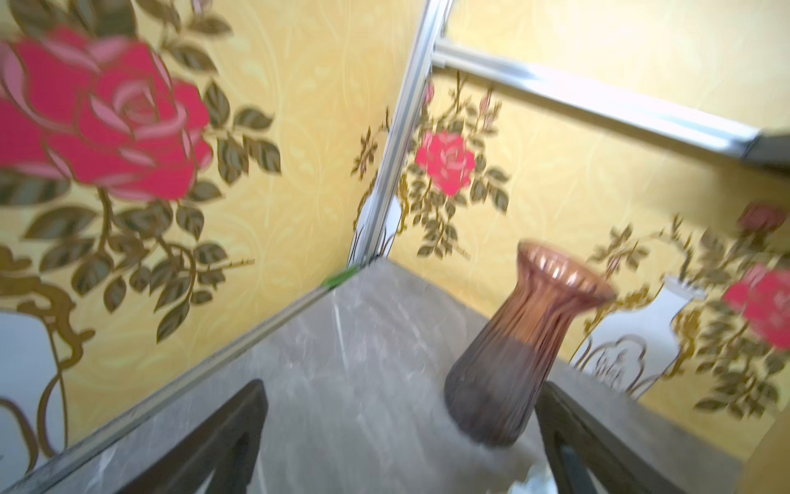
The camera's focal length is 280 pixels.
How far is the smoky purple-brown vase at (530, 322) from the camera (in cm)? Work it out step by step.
Actual span ~ 22.7 cm
Edges: (459, 427), (574, 259)
Span in pixels = sqrt((574 - 459)**2 + (427 - 259)**2) = 204 px
Depth = focal length * actual span / span in pixels = 280 * 22.7 / 204 = 31.2 cm
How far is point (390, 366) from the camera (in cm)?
38.2
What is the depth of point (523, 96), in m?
0.479
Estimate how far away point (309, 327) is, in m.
0.396
